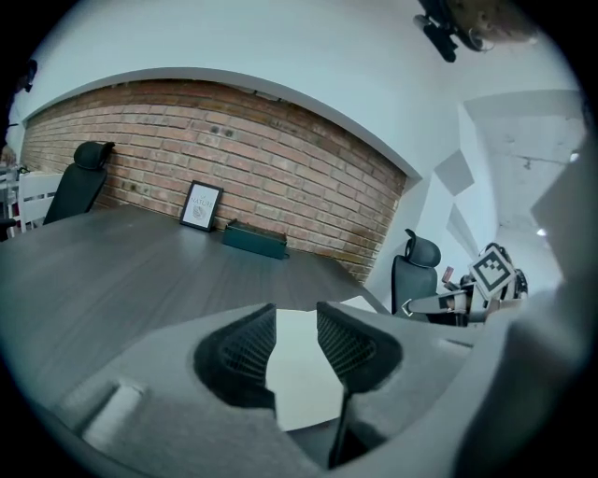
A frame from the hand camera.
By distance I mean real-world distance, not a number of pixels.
point-to-point distance the spot at pixel (204, 212)–the spot at pixel (295, 218)	42.7cm
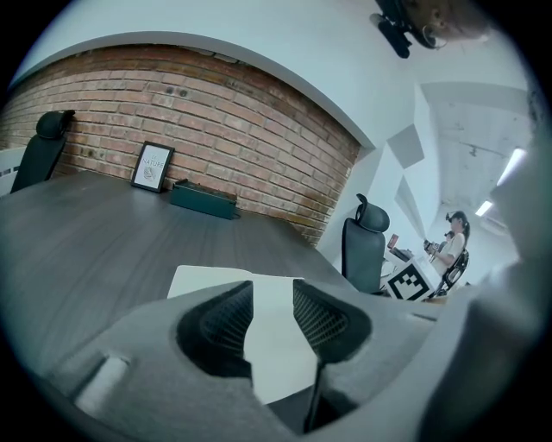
point-to-point distance the spot at pixel (362, 272)–the spot at pixel (350, 263)	13.3cm
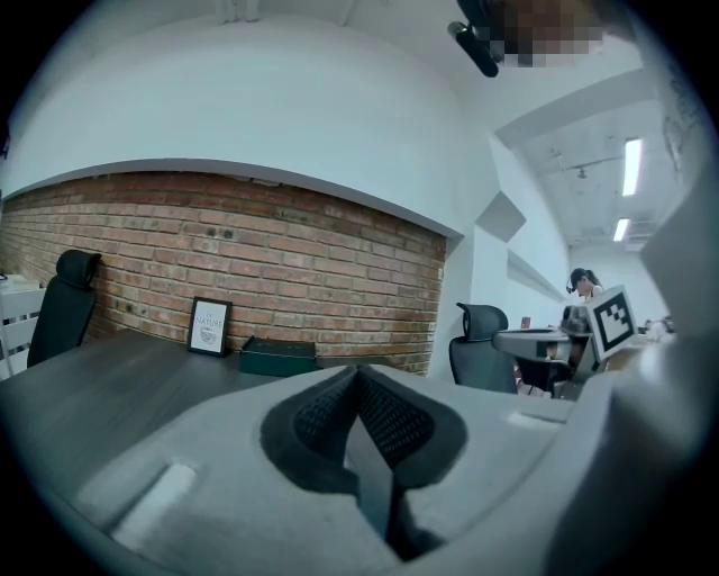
point-to-point distance the spot at pixel (317, 213)–the spot at pixel (305, 210)	5.1cm
